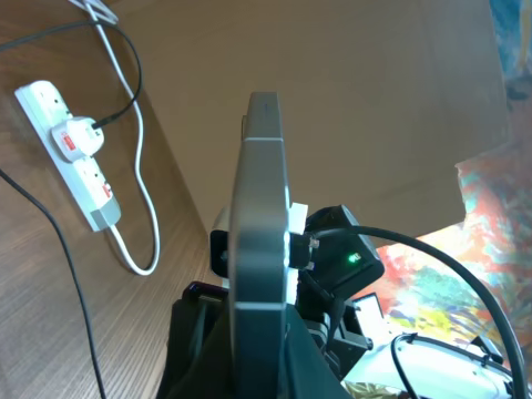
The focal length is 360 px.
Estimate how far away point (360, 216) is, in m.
0.914
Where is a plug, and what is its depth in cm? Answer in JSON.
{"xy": [79, 139], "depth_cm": 43.1}
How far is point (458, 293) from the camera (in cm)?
259.4
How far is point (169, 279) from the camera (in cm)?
65.8
